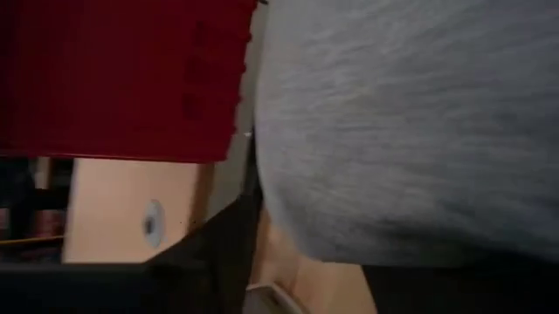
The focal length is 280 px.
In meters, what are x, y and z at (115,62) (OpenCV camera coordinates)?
(-0.125, -0.073, 0.211)

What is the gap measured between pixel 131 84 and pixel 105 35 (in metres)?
0.037

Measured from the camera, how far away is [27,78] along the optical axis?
180mm

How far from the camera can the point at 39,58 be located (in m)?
0.181

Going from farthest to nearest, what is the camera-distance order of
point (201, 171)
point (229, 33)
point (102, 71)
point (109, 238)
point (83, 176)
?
1. point (83, 176)
2. point (109, 238)
3. point (201, 171)
4. point (229, 33)
5. point (102, 71)

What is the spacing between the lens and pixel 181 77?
0.248 m

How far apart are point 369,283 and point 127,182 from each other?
0.544 metres

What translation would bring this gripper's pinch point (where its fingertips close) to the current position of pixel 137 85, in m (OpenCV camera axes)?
(-0.126, -0.079, 0.117)

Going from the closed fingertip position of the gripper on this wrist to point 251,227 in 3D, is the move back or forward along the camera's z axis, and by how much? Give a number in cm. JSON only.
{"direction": "back", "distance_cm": 2.2}

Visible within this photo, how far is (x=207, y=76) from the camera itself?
26.6 centimetres

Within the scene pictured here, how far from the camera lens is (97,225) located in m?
0.640

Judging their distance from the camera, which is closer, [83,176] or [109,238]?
[109,238]

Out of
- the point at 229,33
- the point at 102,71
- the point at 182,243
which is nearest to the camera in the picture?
the point at 182,243

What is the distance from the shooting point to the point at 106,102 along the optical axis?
21.6cm

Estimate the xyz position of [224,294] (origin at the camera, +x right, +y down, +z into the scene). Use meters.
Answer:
(-0.013, 0.030, 0.063)

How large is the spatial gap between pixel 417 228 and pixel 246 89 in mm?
263

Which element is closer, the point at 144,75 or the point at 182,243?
the point at 182,243

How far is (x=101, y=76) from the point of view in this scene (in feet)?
0.680

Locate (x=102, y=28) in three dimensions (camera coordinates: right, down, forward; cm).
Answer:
(-12.7, -9.4, 19.9)

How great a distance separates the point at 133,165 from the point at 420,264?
1.788 ft

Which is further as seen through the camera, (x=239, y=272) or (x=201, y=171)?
(x=201, y=171)

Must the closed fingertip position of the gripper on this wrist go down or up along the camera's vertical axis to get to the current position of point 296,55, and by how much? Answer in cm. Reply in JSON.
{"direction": "up", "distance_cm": 5.0}

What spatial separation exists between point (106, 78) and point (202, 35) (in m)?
0.089

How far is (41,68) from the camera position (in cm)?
18.3

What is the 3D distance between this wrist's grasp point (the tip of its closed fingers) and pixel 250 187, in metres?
0.206

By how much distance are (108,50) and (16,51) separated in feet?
0.167

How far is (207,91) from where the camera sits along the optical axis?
10.61 inches
